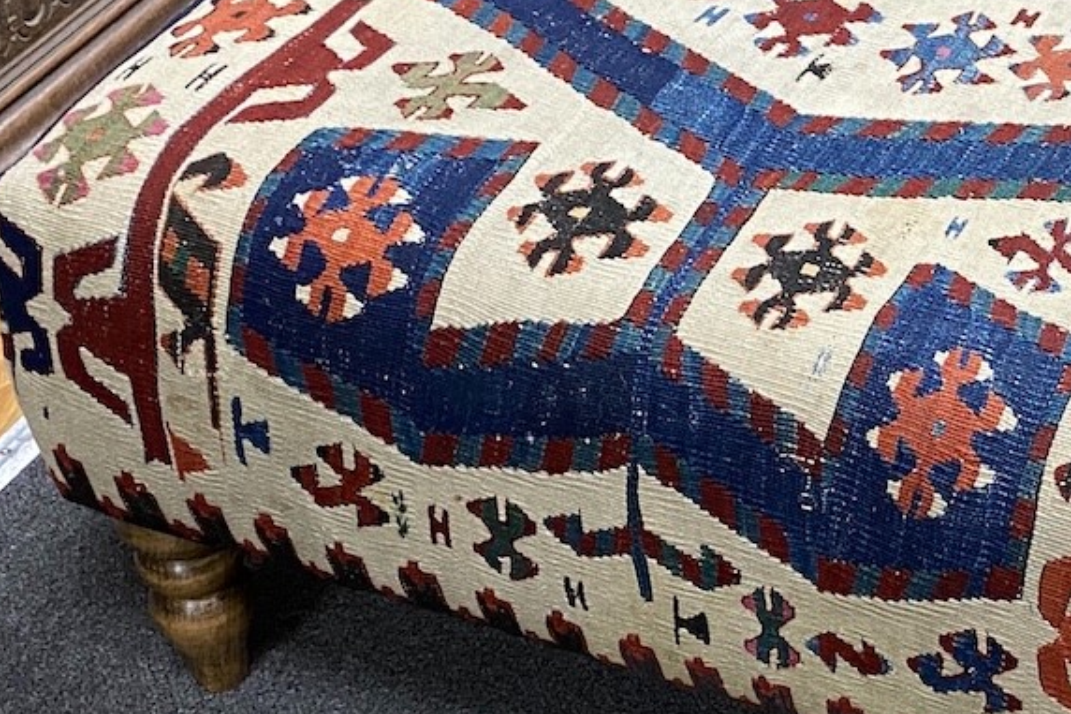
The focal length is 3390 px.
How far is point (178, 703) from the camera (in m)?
2.17
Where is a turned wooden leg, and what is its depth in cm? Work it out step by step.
Position in the image: (195, 604)
Edges: (141, 525), (240, 681)
Size in the image = sqrt((240 - 141)^2 + (681 - 525)^2) = 185 px
Actual size: about 11.6 cm
Depth = focal length * actual size / size in the image = 3390 * 11.6 / 185 = 212.6 cm
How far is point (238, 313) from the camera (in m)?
1.95
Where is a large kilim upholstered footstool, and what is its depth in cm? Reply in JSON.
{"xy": [925, 184], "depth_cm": 195.8}
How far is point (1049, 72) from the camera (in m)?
2.04
